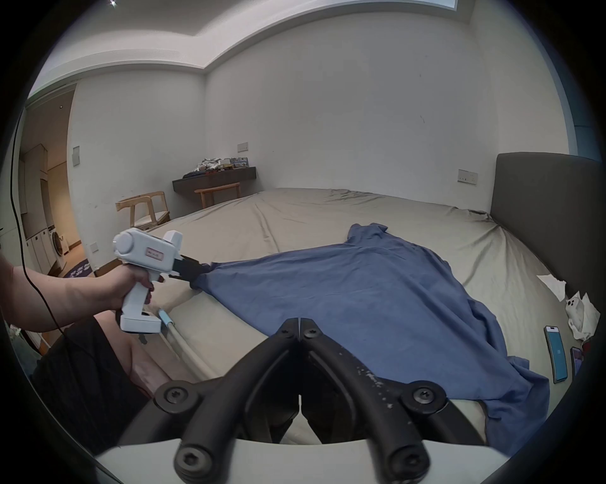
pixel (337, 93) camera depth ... 1.131 metres.
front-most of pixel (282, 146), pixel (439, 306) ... Pixel (439, 306).
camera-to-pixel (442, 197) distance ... 1.083 metres.
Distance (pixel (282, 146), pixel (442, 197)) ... 1.484 metres.
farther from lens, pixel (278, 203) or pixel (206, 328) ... Pixel (278, 203).
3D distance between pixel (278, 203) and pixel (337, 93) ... 1.084 metres.
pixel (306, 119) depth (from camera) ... 1.360 metres.
